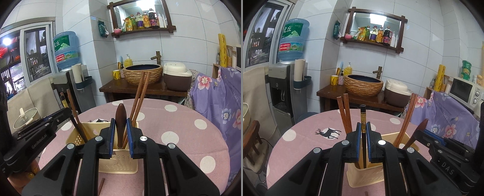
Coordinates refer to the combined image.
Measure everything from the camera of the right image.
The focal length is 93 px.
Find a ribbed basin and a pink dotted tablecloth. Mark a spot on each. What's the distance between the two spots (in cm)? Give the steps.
Ribbed basin: pixel (363, 86), depth: about 74.0 cm
Pink dotted tablecloth: pixel (303, 143), depth: about 26.6 cm
Offset across the image: about 35.9 cm
Depth offset = 74.0 - 26.6 = 47.4 cm
Total distance = sqrt(offset across the image^2 + depth offset^2) = sqrt(35.9^2 + 47.4^2) = 59.5 cm
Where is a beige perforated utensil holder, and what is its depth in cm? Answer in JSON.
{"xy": [363, 173], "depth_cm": 11.6}
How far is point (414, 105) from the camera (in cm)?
21.0
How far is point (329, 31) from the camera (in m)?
0.64
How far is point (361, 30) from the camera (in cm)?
84.2
